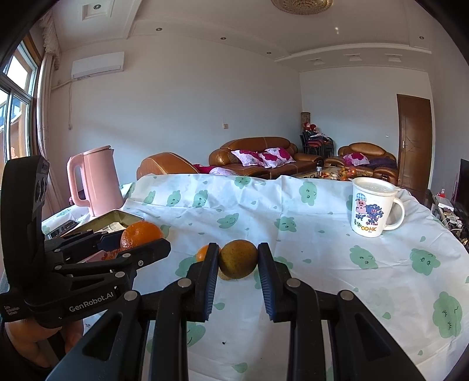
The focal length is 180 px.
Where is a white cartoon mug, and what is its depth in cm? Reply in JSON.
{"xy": [370, 210], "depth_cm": 25.7}
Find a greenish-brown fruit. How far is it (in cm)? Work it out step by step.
Pixel: (238, 258)
Endpoints: (236, 279), (239, 239)
Size in pixels = √((239 − 236)² + (279 − 239)²) = 40 px
Physical size ≈ 2.6 cm
Depth = focal length × physical size ÷ size in pixels = 180 × 2.6 ÷ 40 = 11.7 cm
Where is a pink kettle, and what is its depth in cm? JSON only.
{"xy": [97, 183], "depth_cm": 44.2}
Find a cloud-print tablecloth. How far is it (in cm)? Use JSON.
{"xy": [322, 258], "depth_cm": 24.5}
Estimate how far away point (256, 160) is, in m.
2.626
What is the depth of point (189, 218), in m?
0.412
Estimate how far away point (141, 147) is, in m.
2.226
